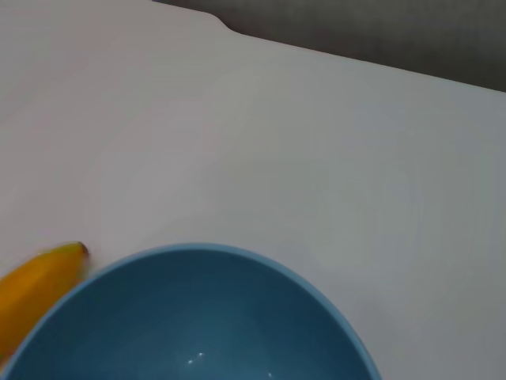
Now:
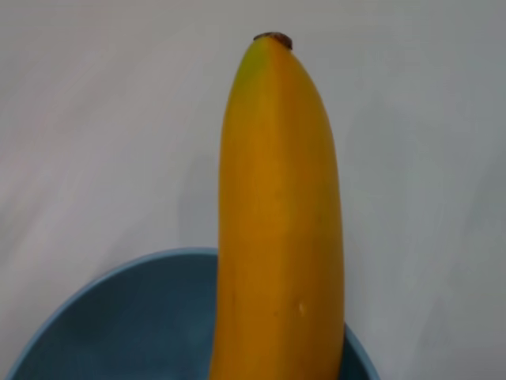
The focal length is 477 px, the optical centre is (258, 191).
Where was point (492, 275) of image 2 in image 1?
[382, 351]
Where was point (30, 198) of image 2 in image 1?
out of view
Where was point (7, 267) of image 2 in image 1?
out of view
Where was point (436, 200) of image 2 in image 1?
[343, 290]
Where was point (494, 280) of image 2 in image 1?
[383, 355]
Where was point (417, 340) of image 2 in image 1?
out of view
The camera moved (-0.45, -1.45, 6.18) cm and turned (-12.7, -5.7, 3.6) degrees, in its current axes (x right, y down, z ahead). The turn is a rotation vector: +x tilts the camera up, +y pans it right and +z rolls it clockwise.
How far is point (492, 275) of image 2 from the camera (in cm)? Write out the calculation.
Same point in image 1: (382, 351)
Lens distortion: small
Corrected for the turn = (382, 351) rotated by (12.7, 5.7, -3.6) degrees = (434, 234)
Parallax in x = 434 − 492 = -58 px
Pixels from centre = 434 − 258 = 176 px
Depth = (focal length × move right − pixels from centre × move ahead) / parallax = (477 × (-0.45) − 176 × 6.18) / (-58) = (-214.65 − 1087.68) / (-58) = -1302.33 / (-58) = 22.5 cm
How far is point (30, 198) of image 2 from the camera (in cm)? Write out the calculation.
Same point in image 1: out of view, so can't triangulate
Estimated depth ≈ 30.4 cm
